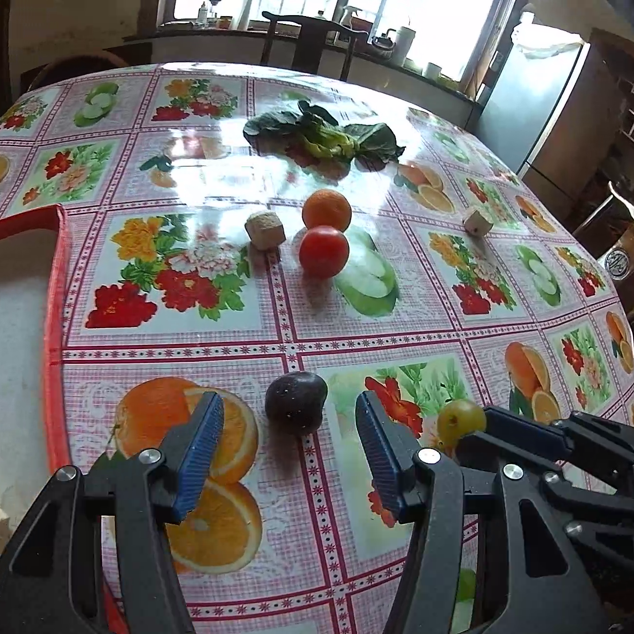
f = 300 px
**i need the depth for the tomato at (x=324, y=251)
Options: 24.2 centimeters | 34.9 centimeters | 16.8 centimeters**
16.8 centimeters

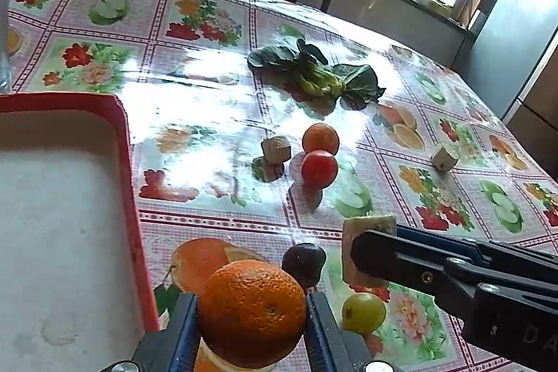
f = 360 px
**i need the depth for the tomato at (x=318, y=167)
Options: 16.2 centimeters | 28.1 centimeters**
28.1 centimeters

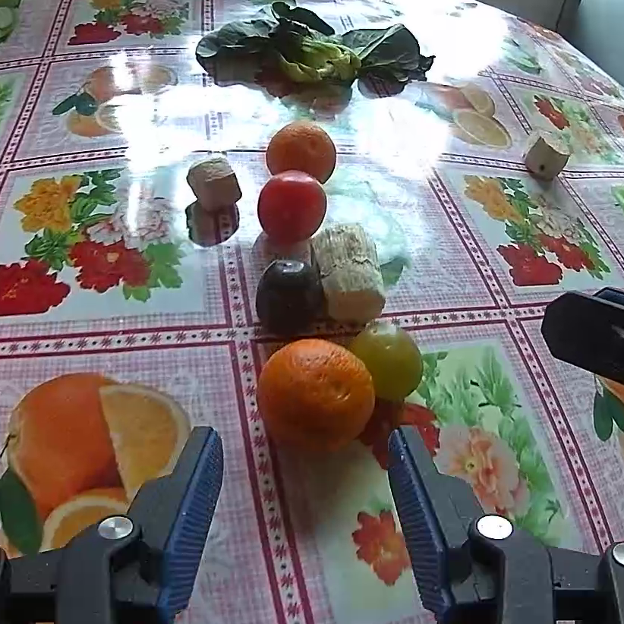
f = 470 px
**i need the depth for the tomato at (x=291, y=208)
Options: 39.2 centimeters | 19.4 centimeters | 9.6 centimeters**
19.4 centimeters

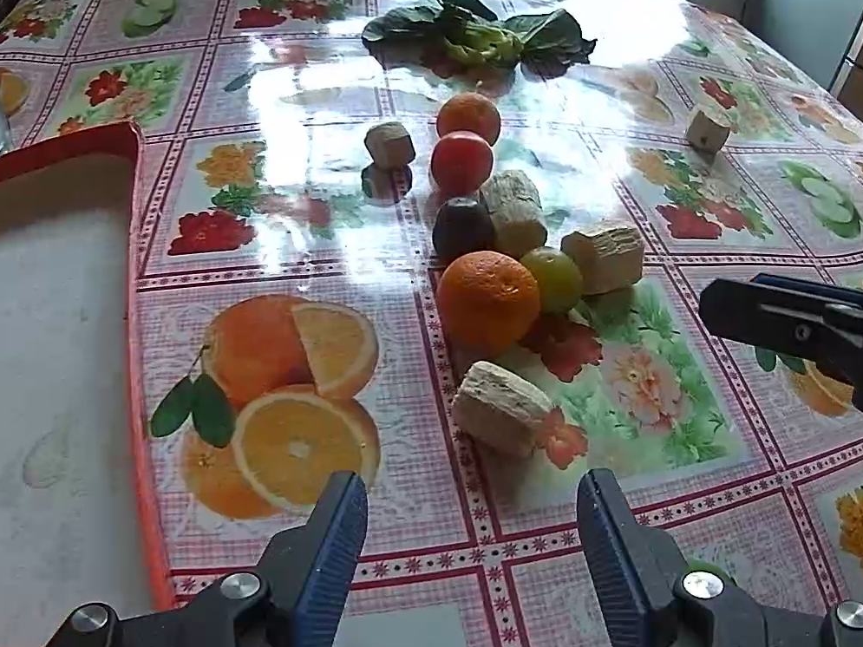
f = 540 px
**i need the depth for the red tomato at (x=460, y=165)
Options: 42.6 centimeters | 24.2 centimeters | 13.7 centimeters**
24.2 centimeters

